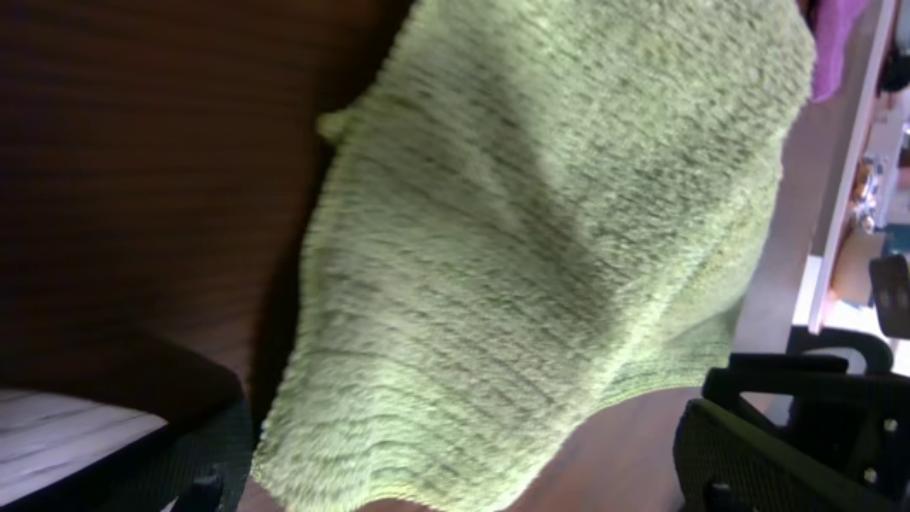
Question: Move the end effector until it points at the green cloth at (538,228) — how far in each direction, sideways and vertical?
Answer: right: 2.0 centimetres, up: 2.9 centimetres

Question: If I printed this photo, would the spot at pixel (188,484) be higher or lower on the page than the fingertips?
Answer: lower

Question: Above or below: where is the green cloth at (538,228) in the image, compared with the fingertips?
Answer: above

